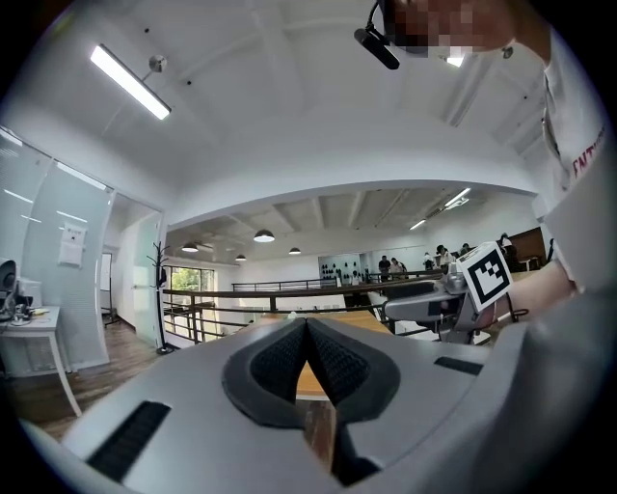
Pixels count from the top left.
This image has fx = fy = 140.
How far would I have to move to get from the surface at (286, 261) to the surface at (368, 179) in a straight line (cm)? About 609.6 cm apart.
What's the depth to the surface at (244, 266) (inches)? 290.7 in.
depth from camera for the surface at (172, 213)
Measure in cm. Maybe 207.1 cm.
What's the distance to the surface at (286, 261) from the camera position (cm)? About 720.2 cm.
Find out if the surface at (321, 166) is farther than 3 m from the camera nope
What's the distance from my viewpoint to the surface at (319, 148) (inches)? About 69.4 in from the camera.
